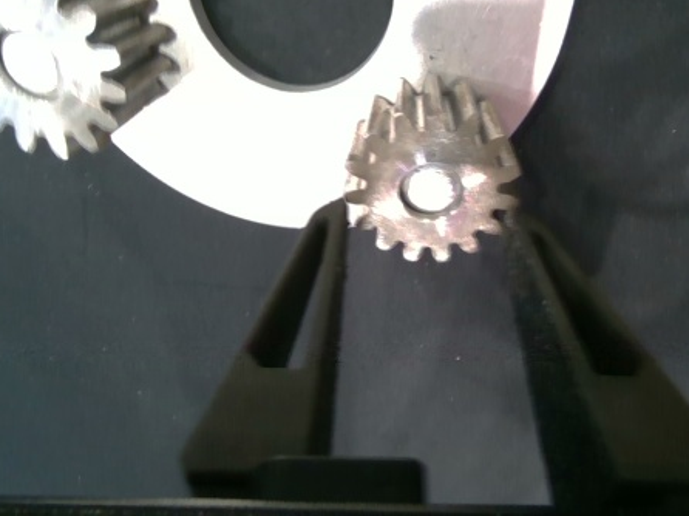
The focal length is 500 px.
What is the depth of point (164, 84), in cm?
13.3
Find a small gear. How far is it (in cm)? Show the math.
Position in the image: (433, 161)
Opposite edges: (346, 195), (510, 143)
Apparent size = √((510 - 346)² + (195 - 143)²) = 172 px
True size ≈ 4.0 cm
Distance = focal length · true size / apparent size = 500 · 4.0 / 172 = 11.6 cm
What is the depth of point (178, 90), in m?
0.138
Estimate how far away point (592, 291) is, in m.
0.095
